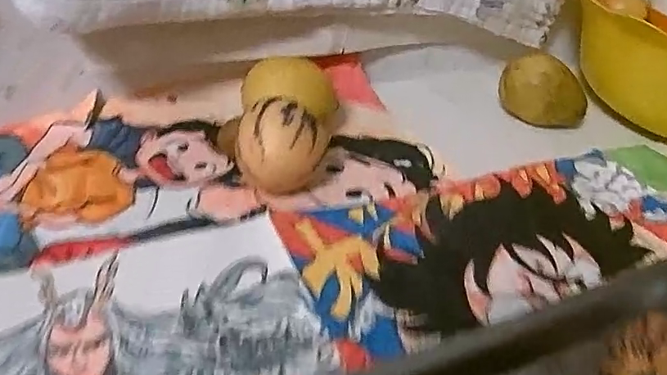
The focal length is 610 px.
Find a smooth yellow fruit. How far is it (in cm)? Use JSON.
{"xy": [297, 79], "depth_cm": 37.2}
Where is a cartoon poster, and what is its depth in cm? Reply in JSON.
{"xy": [169, 334], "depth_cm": 26.8}
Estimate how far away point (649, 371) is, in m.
0.212
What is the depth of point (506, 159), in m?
0.399
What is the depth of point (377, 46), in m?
0.450
